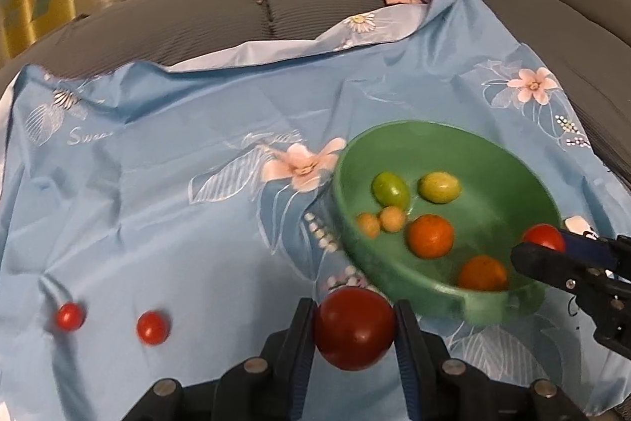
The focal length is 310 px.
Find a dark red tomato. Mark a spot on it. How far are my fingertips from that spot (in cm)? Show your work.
Where the fingertips would meet: at (358, 311), depth ≈ 13.1 cm
Dark red tomato: at (356, 327), depth ≈ 10.1 cm
Ahead = object depth - fingertip depth = 10.1 - 13.1 = -3.0 cm
Right of the fingertips ≈ -0.1 cm
Down from the fingertips ≈ -0.2 cm
Straight-line distance = √(ahead² + right² + down²) = √((-3.0)² + (-0.1)² + (-0.2)²) = 3.0 cm
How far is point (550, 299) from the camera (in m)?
0.256
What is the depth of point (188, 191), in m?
0.269
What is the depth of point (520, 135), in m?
0.494
